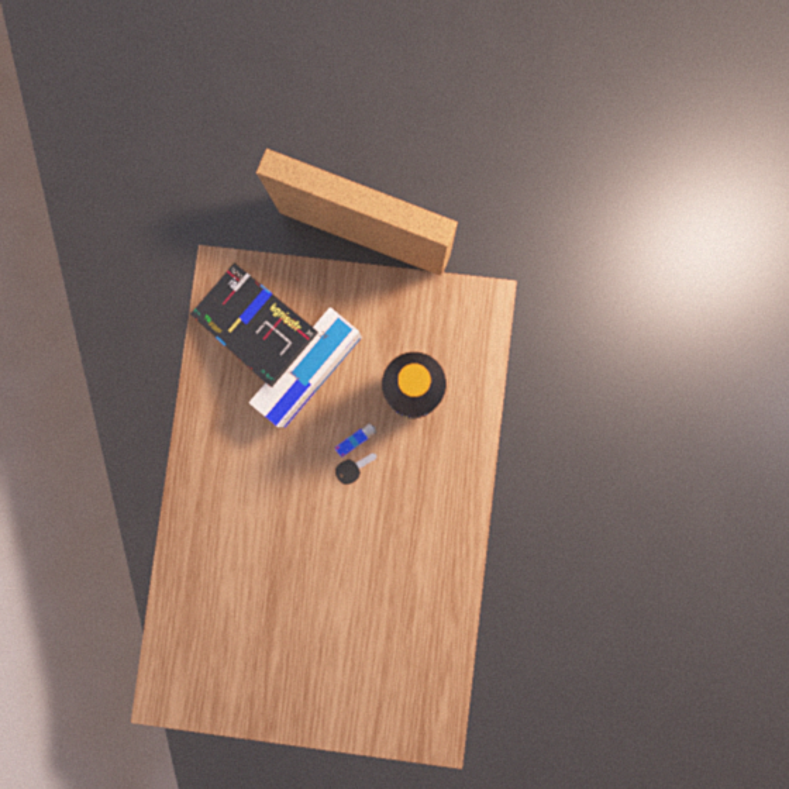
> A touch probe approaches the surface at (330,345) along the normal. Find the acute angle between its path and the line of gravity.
approx. 0°
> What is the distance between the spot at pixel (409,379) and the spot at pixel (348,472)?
approx. 187 millimetres
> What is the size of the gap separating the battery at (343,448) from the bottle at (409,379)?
approx. 29 millimetres
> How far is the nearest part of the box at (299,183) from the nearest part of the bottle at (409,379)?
approx. 107 millimetres
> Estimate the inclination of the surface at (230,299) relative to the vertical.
approx. 70°
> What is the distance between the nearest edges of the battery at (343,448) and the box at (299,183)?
approx. 192 millimetres
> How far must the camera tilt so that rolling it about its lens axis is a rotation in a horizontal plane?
approx. 4°
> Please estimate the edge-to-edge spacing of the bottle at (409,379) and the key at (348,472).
approx. 53 millimetres
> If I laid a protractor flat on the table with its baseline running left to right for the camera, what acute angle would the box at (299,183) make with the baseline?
approx. 22°
